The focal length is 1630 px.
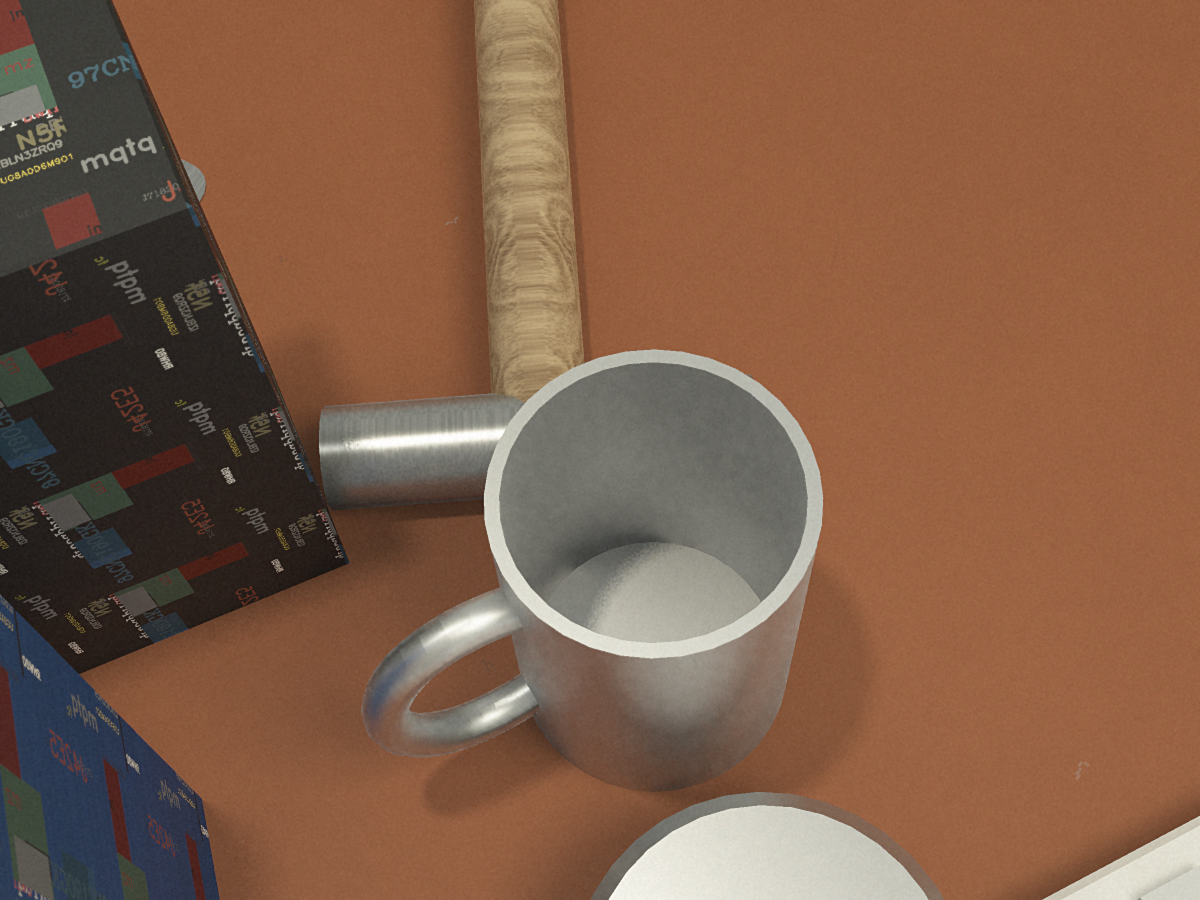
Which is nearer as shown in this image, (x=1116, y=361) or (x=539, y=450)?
(x=539, y=450)

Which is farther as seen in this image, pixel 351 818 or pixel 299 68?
pixel 299 68

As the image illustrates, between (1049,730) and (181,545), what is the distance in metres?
0.211

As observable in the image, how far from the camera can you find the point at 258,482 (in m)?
0.366

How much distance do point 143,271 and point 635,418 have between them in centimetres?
11.4

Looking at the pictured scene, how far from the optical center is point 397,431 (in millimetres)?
408

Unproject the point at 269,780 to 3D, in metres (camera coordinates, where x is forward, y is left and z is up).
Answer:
(0.397, 0.080, -0.080)

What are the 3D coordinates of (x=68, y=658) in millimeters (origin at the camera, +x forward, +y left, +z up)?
(399, 130, -51)

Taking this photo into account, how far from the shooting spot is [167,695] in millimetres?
407

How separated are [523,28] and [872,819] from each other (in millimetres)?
239

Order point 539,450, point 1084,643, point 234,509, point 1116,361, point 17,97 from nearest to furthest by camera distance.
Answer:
point 17,97, point 539,450, point 234,509, point 1084,643, point 1116,361

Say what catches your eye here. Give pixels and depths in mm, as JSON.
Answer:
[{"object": "hammer", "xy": [517, 285], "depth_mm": 428}]

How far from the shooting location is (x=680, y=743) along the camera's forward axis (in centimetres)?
35.7

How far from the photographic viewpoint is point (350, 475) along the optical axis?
408 mm

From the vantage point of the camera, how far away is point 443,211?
47.0 centimetres

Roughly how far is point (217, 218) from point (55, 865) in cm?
24.8

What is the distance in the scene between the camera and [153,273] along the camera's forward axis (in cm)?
28.8

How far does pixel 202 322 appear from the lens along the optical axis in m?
0.307
